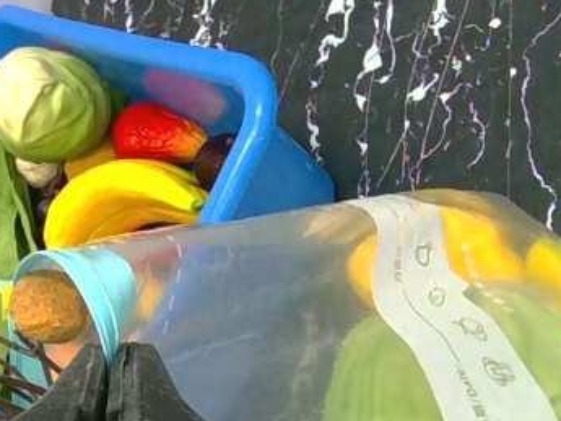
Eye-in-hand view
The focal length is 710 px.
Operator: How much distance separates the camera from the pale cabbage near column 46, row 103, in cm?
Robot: about 49.9 cm
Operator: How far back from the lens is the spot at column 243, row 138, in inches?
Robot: about 14.5 in
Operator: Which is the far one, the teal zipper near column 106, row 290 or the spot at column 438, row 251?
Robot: the spot at column 438, row 251
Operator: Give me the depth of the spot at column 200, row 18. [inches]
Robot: about 24.7 in
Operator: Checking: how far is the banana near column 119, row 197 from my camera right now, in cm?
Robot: about 49.5 cm
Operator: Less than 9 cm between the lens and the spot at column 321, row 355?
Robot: no
